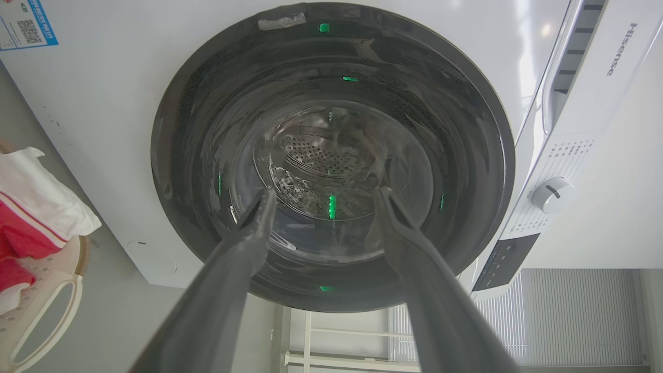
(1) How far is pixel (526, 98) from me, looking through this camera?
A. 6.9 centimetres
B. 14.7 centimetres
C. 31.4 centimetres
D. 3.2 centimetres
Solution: C.
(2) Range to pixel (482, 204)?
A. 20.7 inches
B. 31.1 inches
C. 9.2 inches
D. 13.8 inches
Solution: D.
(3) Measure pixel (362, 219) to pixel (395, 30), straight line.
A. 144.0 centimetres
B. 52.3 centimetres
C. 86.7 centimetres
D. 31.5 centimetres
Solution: D.
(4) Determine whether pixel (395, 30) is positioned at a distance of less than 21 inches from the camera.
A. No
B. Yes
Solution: B.
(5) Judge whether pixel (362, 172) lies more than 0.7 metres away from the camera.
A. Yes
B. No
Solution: B.
